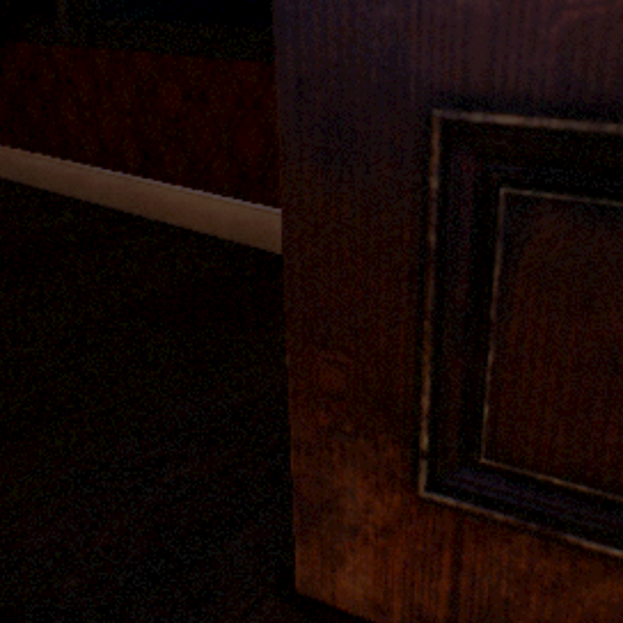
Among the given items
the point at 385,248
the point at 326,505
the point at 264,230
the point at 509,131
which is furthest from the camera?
the point at 264,230

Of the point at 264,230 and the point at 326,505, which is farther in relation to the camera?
the point at 264,230

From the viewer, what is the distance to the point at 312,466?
101cm

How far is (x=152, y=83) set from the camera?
2782mm

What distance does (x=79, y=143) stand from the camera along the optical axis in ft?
10.6

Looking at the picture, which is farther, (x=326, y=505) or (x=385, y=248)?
(x=326, y=505)

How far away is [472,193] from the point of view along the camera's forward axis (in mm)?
754

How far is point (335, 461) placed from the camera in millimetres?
982

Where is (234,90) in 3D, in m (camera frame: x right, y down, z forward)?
(-0.24, -0.75, 2.50)

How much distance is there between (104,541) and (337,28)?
90 centimetres

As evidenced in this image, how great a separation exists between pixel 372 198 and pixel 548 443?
1.10 feet

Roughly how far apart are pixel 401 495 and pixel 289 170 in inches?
17.1

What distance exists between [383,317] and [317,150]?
8.2 inches

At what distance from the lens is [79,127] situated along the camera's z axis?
319 cm

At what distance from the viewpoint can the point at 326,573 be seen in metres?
1.07

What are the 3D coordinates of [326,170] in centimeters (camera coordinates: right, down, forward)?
(2, -16, 83)

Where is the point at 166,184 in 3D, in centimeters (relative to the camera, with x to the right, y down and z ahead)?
(-54, -50, 291)

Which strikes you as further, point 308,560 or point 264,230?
point 264,230

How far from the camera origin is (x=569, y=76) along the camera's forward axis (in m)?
0.66

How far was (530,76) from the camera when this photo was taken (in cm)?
68

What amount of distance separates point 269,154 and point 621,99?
192 cm

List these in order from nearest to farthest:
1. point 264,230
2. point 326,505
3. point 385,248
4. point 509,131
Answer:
point 509,131
point 385,248
point 326,505
point 264,230

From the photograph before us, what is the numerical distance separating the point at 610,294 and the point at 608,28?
25 cm
